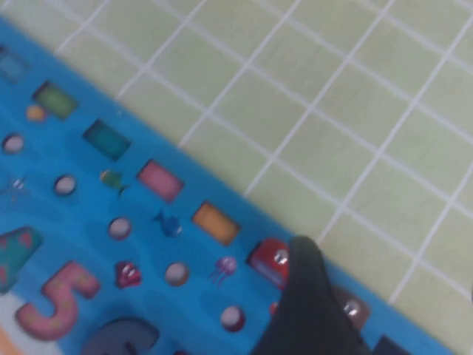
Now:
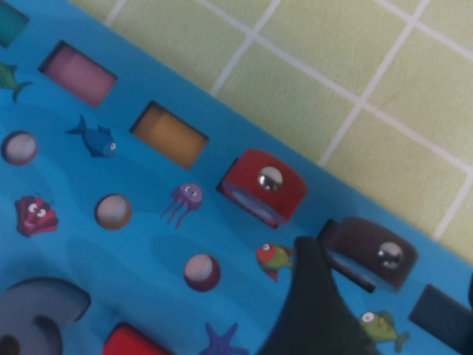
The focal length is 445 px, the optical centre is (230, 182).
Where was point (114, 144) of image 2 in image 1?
[180, 228]
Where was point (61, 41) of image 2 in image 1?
[151, 159]
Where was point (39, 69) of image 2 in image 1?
[136, 177]
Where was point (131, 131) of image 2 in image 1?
[192, 219]
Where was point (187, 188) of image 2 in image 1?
[226, 260]
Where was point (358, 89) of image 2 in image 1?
[341, 198]
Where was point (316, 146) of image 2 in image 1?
[312, 235]
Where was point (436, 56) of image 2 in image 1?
[394, 178]
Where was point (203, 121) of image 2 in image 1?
[238, 215]
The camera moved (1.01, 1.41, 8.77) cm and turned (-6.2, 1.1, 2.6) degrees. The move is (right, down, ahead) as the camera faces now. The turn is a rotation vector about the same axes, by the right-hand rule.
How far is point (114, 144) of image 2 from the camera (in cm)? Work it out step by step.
Match in image 1: (180, 228)
Lens distortion: small
With the camera's turn undone = (180, 228) rotated by (6.2, -1.1, -2.6) degrees = (173, 182)
Parallax in x = 173 - 114 = 59 px
Pixels from centre = 173 - 230 = -57 px
Depth = (focal length * move right - pixels from centre * move ahead) / parallax = (445 * 1.01 - (-57) * 8.77) / 59 = (449.45 - (-499.89)) / 59 = 949.34 / 59 = 16.1 cm
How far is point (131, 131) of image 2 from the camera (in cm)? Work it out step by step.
Match in image 1: (192, 219)
Lens distortion: small
With the camera's turn undone = (192, 219) rotated by (6.2, -1.1, -2.6) degrees = (184, 173)
Parallax in x = 184 - 131 = 53 px
Pixels from centre = 184 - 230 = -46 px
Depth = (focal length * move right - pixels from centre * move ahead) / parallax = (445 * 1.01 - (-46) * 8.77) / 53 = (449.45 - (-403.42)) / 53 = 852.87 / 53 = 16.1 cm
